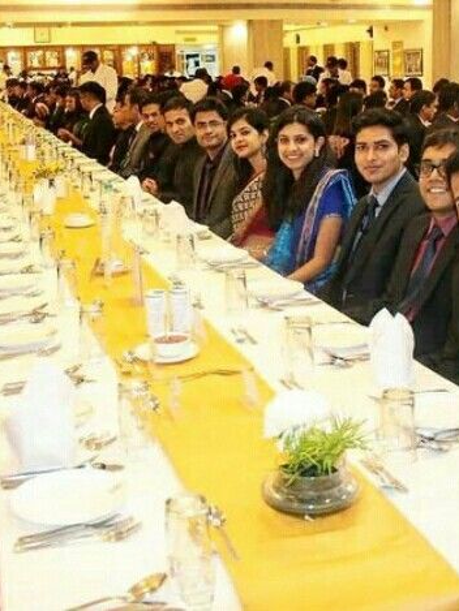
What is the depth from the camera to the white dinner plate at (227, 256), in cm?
372.7
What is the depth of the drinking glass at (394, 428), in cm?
178.4
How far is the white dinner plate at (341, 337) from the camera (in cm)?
251.4
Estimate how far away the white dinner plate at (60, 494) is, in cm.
163.6
